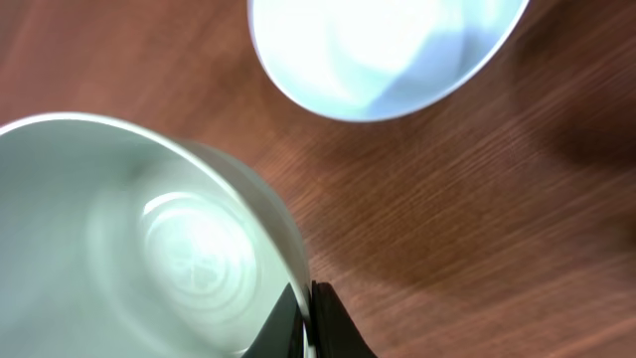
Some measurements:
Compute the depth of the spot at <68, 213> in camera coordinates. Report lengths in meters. 0.123 m
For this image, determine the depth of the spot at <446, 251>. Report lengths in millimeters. 163 mm
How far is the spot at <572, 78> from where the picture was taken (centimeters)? 14.1 cm
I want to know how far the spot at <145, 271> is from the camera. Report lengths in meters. 0.137 m
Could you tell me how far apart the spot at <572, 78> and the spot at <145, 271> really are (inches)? 8.0 in
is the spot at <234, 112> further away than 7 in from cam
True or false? True
